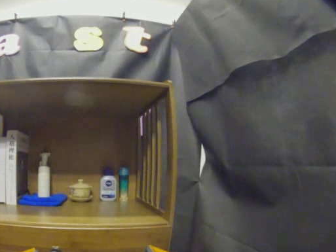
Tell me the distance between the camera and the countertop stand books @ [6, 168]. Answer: approx. 50 centimetres
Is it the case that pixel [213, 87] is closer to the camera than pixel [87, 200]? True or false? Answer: false
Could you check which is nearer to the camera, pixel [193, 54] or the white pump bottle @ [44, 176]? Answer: the white pump bottle @ [44, 176]
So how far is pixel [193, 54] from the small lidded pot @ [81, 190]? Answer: approx. 113 centimetres
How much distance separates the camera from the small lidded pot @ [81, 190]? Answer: approx. 65 centimetres
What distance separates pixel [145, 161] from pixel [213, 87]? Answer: approx. 65 centimetres
